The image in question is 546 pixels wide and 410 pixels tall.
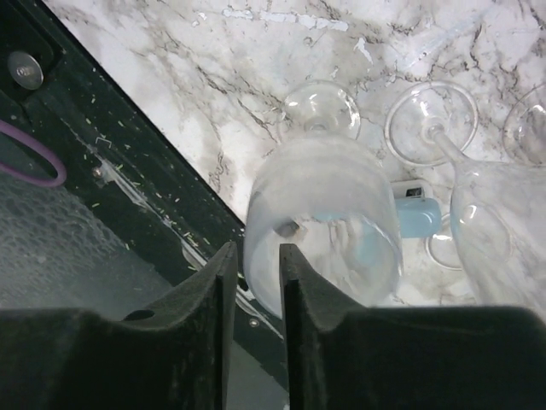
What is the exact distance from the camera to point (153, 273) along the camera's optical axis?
386 millimetres

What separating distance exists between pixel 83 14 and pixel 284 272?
27.1cm

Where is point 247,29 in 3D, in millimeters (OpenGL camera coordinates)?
(-20, 131, -246)

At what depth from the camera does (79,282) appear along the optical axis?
0.41 m

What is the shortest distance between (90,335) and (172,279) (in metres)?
0.37

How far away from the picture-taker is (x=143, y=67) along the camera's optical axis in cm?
27.1

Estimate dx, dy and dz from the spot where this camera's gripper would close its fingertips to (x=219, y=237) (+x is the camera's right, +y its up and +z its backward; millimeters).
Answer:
(-50, -14, -200)

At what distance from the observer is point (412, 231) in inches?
10.11

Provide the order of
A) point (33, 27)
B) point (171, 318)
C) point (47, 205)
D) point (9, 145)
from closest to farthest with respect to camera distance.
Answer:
1. point (171, 318)
2. point (33, 27)
3. point (9, 145)
4. point (47, 205)

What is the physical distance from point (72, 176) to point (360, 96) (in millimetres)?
284

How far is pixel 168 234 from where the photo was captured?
0.35m

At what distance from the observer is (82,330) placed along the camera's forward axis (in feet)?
0.11

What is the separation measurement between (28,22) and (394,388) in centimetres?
34.8

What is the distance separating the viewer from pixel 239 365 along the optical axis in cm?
45.2

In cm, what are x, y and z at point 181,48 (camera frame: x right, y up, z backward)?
(-7.3, 12.3, -26.0)

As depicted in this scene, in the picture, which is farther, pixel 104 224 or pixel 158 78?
pixel 104 224

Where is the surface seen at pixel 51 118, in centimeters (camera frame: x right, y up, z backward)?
(-20.3, 8.0, -30.3)

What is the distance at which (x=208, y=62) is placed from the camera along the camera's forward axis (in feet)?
0.86

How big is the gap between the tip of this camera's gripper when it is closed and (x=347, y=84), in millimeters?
167

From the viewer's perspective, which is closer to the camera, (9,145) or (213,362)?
(213,362)

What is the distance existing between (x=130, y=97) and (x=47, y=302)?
1.068ft

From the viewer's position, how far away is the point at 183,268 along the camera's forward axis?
0.38 m

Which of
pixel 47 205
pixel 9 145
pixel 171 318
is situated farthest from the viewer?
pixel 47 205

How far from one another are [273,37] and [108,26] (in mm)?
130

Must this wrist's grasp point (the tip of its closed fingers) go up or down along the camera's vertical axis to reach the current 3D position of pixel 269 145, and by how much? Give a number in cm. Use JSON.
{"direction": "up", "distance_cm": 7.1}

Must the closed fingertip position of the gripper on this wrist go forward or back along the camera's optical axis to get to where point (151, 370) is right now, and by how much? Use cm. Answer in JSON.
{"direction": "back", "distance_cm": 9.6}

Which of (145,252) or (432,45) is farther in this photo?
(145,252)
